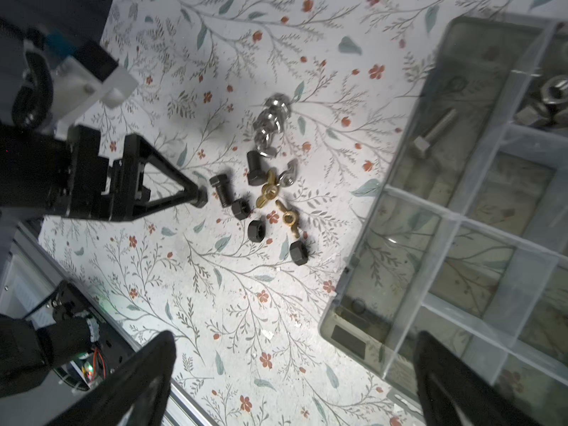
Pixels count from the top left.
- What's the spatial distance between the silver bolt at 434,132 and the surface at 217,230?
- Estimated: 28.4 centimetres.
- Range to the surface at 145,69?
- It's 40.6 centimetres away.
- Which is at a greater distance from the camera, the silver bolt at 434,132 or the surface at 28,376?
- Probably the surface at 28,376.
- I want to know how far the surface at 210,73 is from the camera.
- It's roughly 35.4 centimetres from the lens.
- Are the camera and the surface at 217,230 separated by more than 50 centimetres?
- No
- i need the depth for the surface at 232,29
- Its depth is about 34.1 centimetres.
